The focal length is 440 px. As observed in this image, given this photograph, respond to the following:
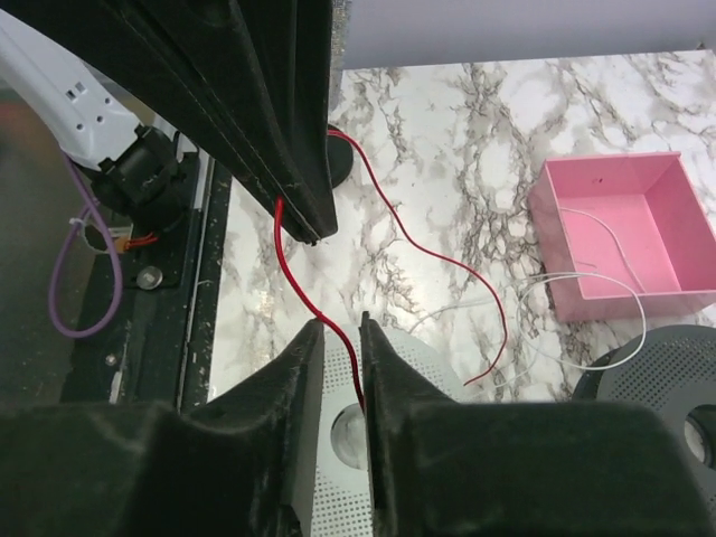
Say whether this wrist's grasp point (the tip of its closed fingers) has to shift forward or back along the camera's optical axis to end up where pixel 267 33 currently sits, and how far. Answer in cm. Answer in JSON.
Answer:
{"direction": "back", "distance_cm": 3.2}

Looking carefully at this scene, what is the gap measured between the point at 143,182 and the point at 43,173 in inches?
10.43

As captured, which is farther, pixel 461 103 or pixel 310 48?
pixel 461 103

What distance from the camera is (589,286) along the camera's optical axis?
491 millimetres

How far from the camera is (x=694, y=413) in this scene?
40.4 centimetres

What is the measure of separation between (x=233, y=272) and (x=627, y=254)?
464 millimetres

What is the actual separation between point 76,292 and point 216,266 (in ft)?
0.543

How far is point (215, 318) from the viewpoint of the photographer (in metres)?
0.512

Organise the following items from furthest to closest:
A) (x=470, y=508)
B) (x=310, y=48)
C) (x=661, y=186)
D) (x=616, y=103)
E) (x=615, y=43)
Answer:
(x=615, y=43)
(x=616, y=103)
(x=661, y=186)
(x=310, y=48)
(x=470, y=508)

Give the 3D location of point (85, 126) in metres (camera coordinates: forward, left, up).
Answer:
(0.385, 0.244, 0.128)

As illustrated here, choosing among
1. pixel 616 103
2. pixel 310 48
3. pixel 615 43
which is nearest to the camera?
pixel 310 48

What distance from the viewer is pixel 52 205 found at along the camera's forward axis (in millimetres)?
575

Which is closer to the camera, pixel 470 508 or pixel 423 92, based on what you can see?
pixel 470 508

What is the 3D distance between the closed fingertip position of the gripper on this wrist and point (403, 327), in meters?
0.345

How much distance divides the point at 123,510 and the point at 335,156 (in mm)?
568

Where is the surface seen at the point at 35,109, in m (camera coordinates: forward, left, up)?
(0.368, 0.276, 0.137)

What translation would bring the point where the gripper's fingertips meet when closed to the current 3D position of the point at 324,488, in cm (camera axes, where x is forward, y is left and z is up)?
(21.3, 2.4, -16.1)

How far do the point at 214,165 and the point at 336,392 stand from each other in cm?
37.5

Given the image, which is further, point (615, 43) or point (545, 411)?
point (615, 43)

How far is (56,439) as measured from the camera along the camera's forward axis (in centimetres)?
3.3

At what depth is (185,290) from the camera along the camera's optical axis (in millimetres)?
519

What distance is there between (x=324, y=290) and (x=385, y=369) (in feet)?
1.361

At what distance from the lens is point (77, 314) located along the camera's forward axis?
507 millimetres

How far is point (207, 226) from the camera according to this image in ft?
1.845

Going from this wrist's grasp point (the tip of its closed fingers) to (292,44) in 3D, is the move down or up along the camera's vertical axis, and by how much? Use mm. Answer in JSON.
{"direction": "up", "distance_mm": 82}

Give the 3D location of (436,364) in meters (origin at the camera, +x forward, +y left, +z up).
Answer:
(0.402, -0.069, -0.085)

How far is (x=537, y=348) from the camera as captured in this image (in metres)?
0.471
